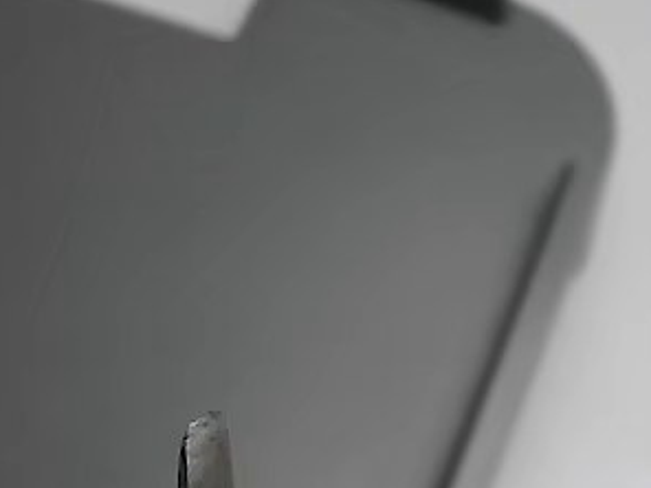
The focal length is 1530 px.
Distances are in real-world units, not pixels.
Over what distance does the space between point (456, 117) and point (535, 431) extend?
0.079 m

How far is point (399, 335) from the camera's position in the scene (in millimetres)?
305

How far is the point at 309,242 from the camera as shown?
314mm

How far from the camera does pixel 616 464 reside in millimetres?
348

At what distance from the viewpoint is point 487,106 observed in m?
0.327

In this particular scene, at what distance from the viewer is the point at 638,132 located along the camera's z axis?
1.257ft

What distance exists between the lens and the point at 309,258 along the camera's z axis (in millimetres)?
312

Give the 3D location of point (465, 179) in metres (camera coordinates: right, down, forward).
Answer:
(0.029, -0.014, 0.320)

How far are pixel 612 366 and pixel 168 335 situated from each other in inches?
4.48

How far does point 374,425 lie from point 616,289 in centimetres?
9.5

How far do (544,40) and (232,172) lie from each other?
0.076 metres

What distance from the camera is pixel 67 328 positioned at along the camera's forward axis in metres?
0.306

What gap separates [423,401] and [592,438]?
0.070 meters

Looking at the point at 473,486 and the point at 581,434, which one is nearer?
the point at 473,486

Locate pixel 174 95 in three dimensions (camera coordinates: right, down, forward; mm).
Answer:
(-33, -32, 328)

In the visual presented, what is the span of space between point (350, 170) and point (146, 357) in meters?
0.059

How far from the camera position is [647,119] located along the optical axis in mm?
385

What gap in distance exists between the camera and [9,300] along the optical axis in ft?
1.011

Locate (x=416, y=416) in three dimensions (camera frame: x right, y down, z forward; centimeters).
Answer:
(1.8, 3.4, 29.7)
